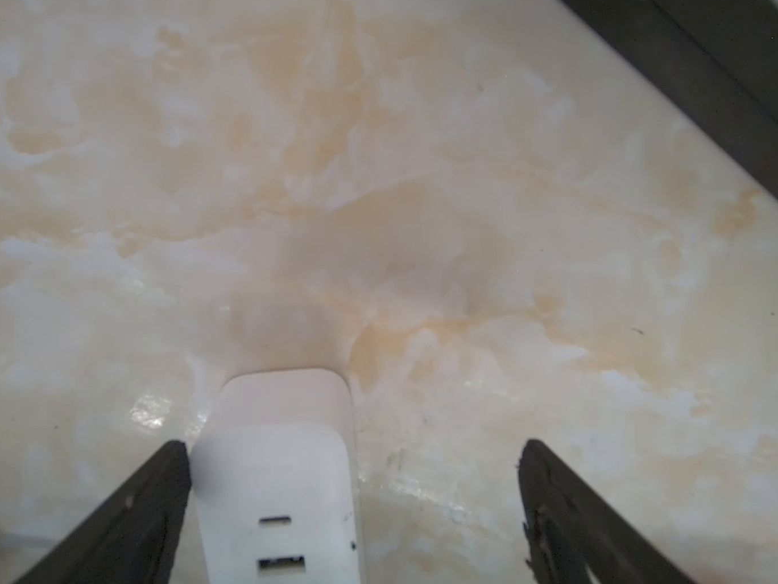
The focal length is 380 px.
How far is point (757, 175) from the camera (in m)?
0.106
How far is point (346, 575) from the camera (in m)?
0.096
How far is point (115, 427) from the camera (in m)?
0.119
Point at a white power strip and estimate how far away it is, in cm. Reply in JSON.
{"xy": [272, 456], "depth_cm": 9.1}
